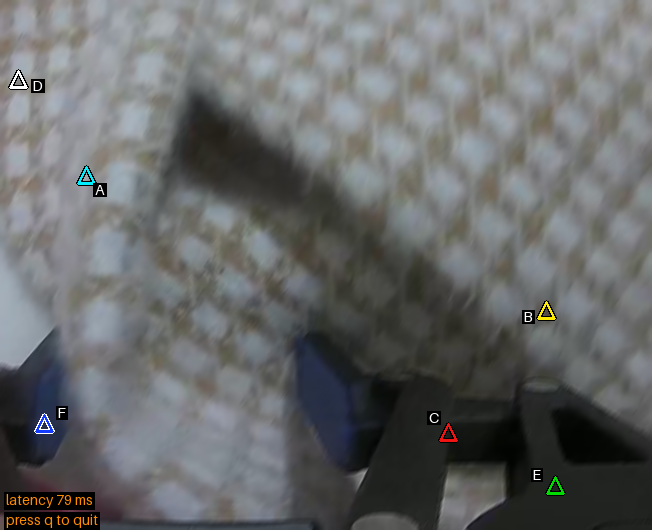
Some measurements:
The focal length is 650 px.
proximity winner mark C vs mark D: Mark C
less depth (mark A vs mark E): Mark E
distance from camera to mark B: 5.1 inches
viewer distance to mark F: 3.9 inches
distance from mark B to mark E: 2.3 inches
